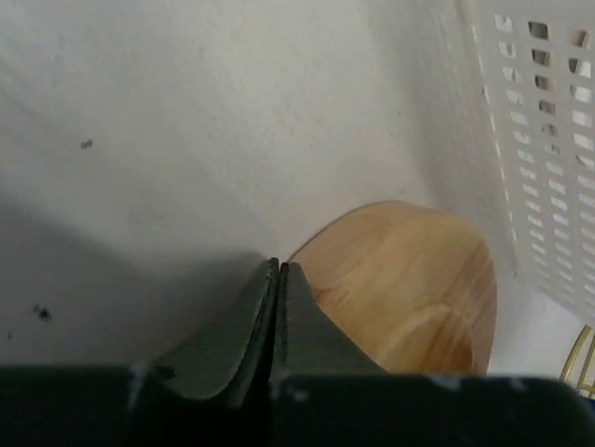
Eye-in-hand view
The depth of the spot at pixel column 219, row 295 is 151 millimeters.
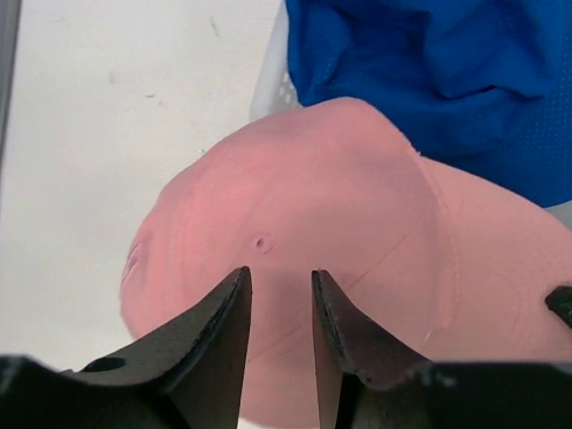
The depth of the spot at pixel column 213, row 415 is 86 millimeters.
